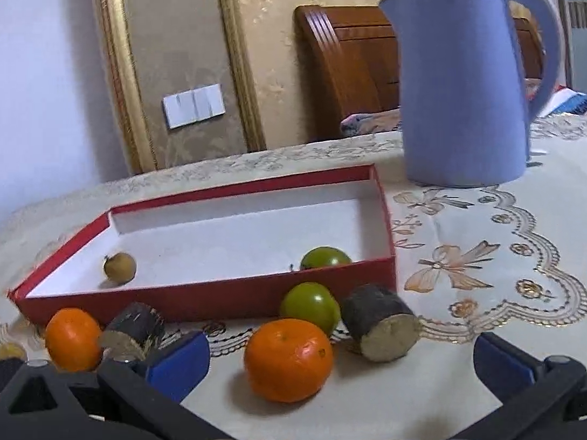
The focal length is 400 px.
How about the small orange located at 288,356, does it exceed 3 inches across? Write 1 for yes and 0 for no. 0
Would you say the blue jug or the green tomato located at 324,256 is farther from the camera? The blue jug.
